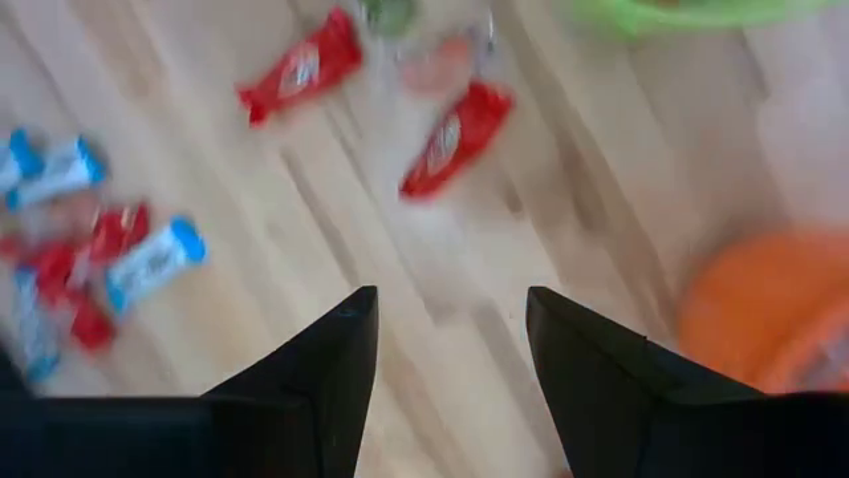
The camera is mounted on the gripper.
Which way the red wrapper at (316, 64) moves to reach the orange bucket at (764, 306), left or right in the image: right.
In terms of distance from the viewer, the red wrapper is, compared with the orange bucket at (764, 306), farther.
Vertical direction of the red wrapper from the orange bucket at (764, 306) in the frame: up
